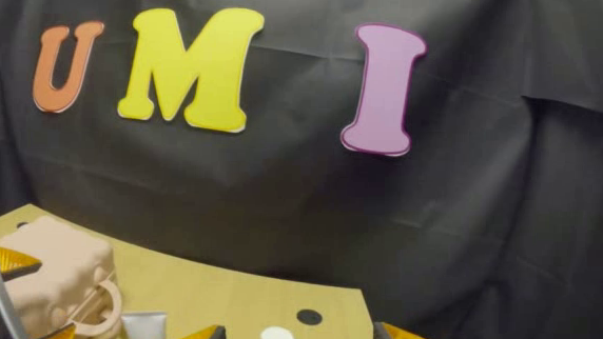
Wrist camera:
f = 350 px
From the lens, the surface at (14, 113) is about 29.9in away.
The z-distance from the camera to the surface at (364, 301) is 29.7in.
Measured from the camera, the surface at (226, 119) is 29.4in away.
